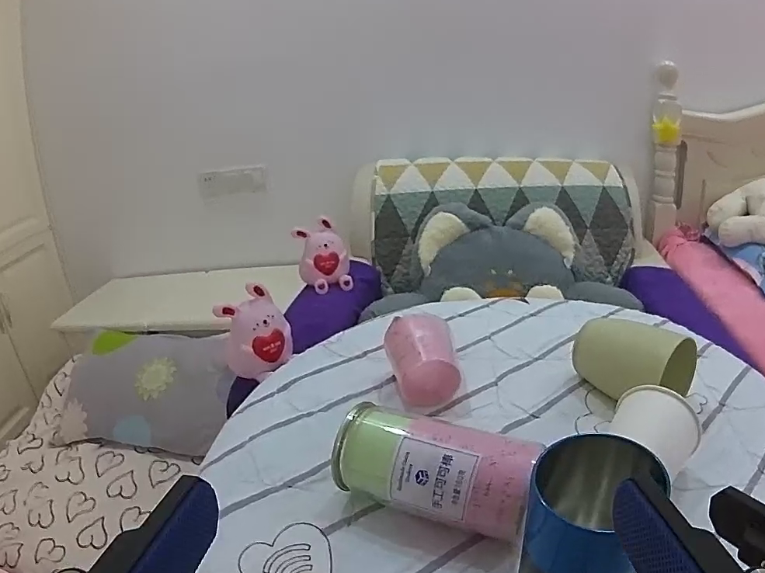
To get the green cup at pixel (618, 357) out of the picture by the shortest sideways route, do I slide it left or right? right
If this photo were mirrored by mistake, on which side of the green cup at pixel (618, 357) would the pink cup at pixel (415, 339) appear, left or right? right
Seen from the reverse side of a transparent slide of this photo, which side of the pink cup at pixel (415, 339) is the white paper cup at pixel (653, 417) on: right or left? left
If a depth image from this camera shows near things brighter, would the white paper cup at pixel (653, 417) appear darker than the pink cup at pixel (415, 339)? no
